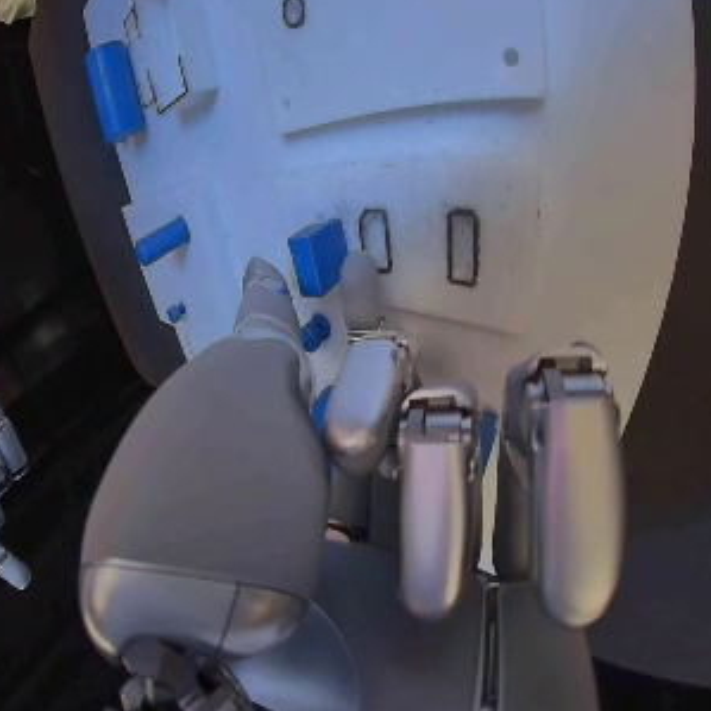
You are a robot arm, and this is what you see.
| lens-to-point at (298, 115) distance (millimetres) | 121 |
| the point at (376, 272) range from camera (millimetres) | 133 |
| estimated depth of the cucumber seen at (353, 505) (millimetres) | Cucumber not visible |
